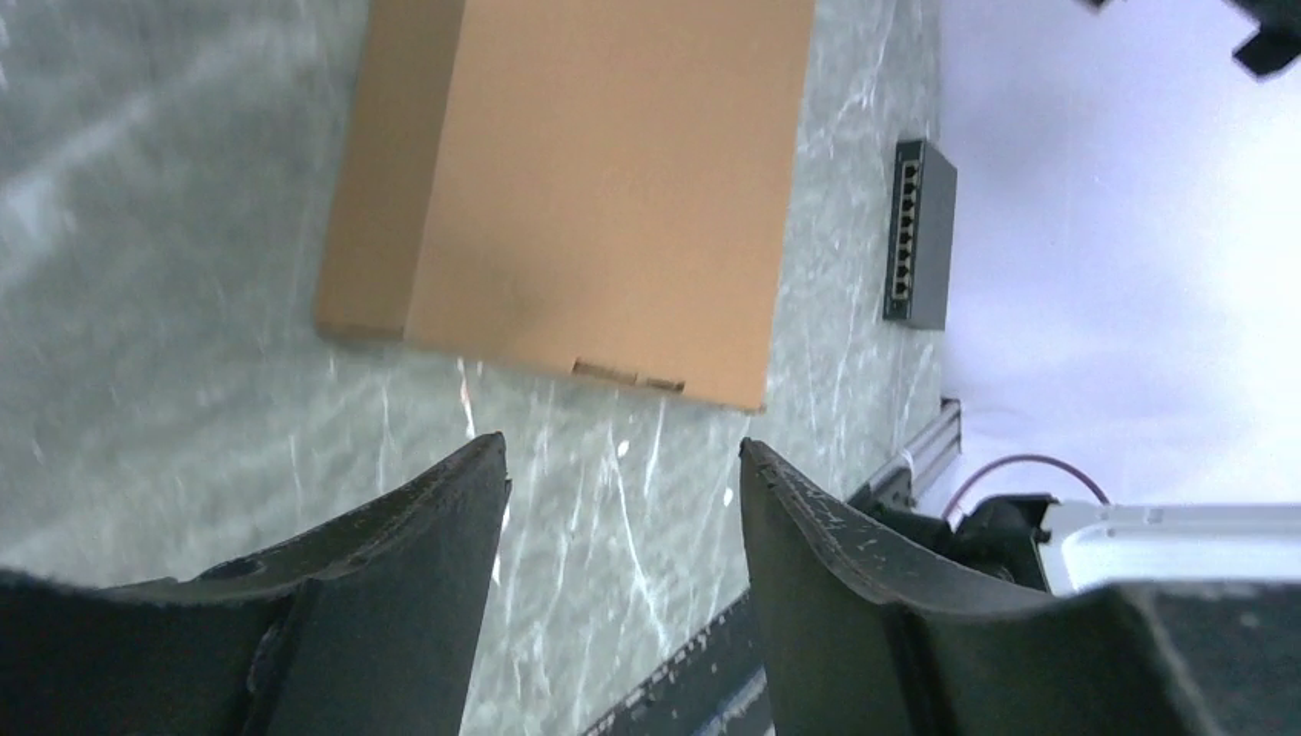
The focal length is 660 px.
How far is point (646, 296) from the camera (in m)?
0.242
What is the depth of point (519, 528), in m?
0.286
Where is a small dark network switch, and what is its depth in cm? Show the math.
Position in the image: (918, 233)
Opposite edges: (912, 328), (928, 142)
Size in pixels = sqrt((928 - 912)^2 + (328 - 142)^2) = 187 px
Physical size ≈ 16.3 cm
Depth = focal length * physical size / size in pixels = 660 * 16.3 / 187 = 57.5 cm
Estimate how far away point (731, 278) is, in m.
0.282
